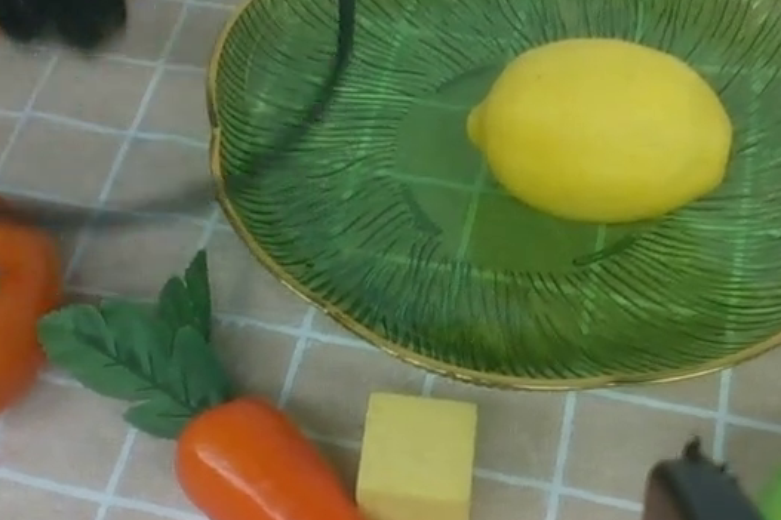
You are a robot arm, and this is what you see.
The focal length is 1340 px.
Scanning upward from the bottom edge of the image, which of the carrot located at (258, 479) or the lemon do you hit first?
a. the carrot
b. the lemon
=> a
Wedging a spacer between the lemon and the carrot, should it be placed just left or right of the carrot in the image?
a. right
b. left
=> a
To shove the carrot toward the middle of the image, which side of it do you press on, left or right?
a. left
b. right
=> a
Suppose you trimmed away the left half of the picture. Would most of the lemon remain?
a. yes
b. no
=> a
